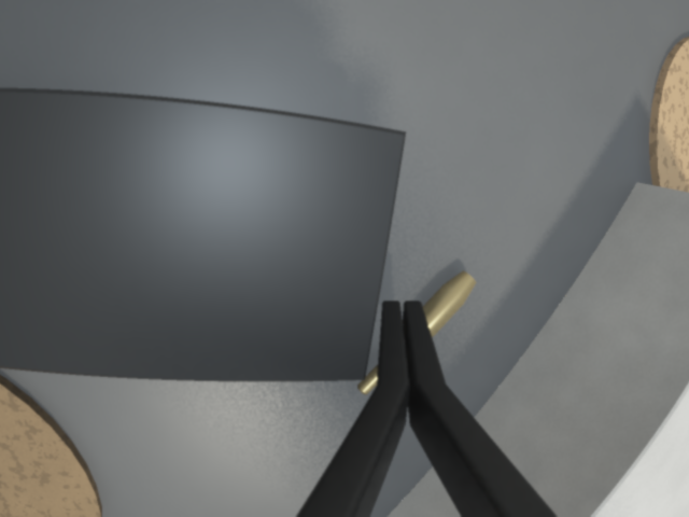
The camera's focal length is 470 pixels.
Could you tell me how far apart the box at <144, 235> and the plug at <435, 313> really are? Spell it out. Answer: eight centimetres
Of the box at <144, 235> and the plug at <435, 313>, is the latter farther from the camera? Yes or no? Answer: yes
Find the depth of the spot at pixel <629, 283>. Spell it out. Answer: thirteen centimetres
